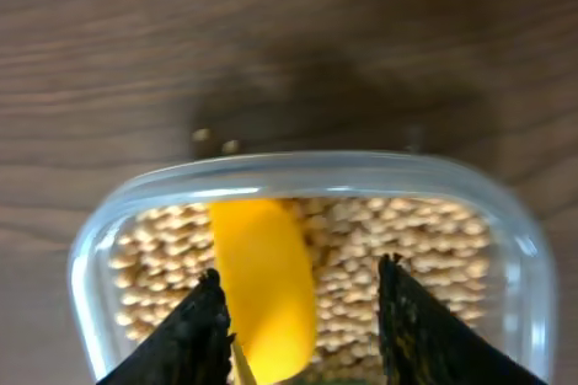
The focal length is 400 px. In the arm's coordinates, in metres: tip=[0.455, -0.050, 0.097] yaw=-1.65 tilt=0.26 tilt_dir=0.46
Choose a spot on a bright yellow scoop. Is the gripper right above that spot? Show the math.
Bright yellow scoop: pixel (263, 266)
Where the gripper would land: (310, 223)
Offset right in the picture ≈ -0.012 m
Offset up in the picture ≈ -0.004 m
Picture right, in the arm's axes = (cos(yaw), sin(yaw)) = (cos(-1.65), sin(-1.65)) = (-0.079, -0.997)
Picture up, in the arm's axes = (-sin(yaw), cos(yaw)) = (0.997, -0.079)
Move = offset right × picture right + offset up × picture up = -0.012 × (-0.079, -0.997) + (-0.004) × (0.997, -0.079) = (-0.003, 0.012) m
Goal = tip + move = (0.455, -0.050) + (-0.003, 0.012) = (0.452, -0.038) m
Distance to move = √((-0.003)² + 0.012²) = 0.012 m
Lined up (within 0.02 m)? 0.012 < 0.02, so yes
